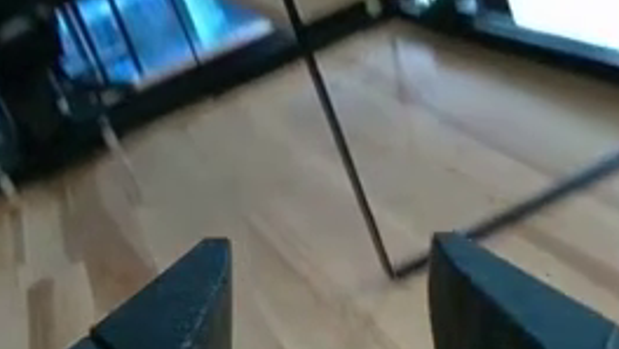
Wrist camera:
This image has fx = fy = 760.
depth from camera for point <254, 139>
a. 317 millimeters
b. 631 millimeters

b. 631 millimeters

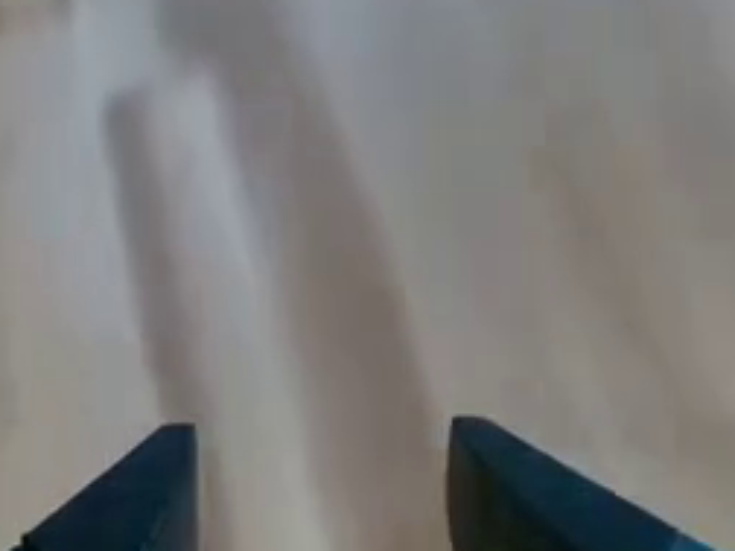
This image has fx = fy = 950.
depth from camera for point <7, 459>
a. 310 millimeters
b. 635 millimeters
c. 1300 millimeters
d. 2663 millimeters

a. 310 millimeters

